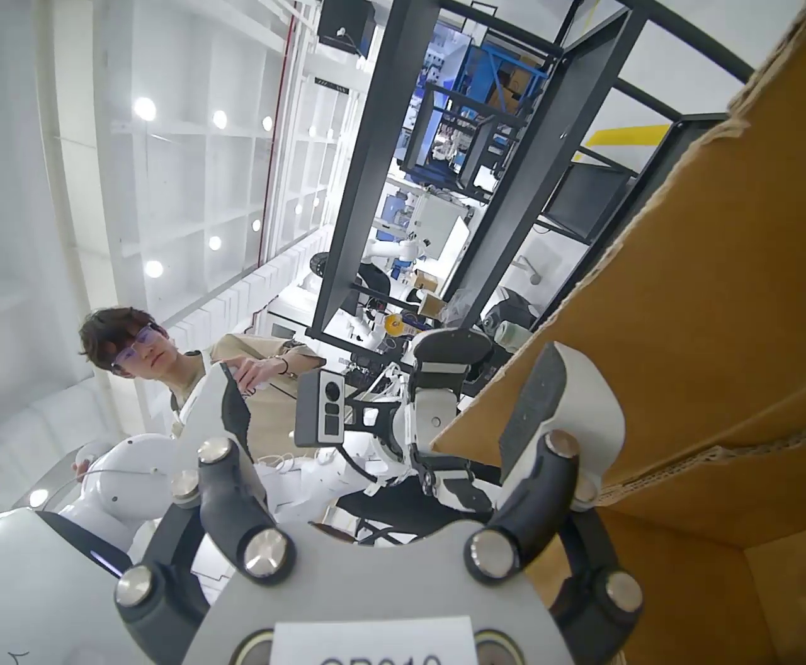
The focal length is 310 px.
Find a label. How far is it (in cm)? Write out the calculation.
Location: (443, 640)
Opposite edges: (273, 640), (474, 640)
Size in pixels = 474 - 273 = 201 px
Physical size ~ 3.5 cm
Depth = focal length * physical size / size in pixels = 310 * 3.5 / 201 = 5.4 cm
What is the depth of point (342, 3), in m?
2.558
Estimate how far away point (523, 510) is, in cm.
6.9
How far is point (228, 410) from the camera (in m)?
0.098
